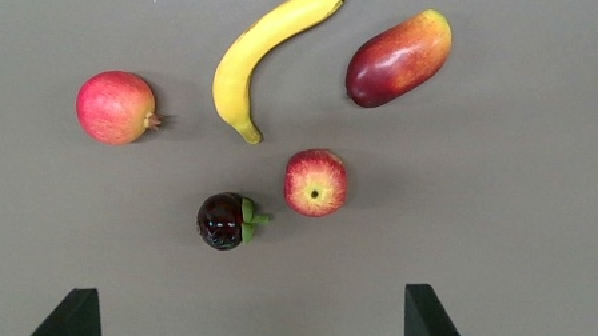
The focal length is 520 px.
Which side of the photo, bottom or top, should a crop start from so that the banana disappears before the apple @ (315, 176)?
top
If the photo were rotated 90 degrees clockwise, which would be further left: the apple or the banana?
the apple
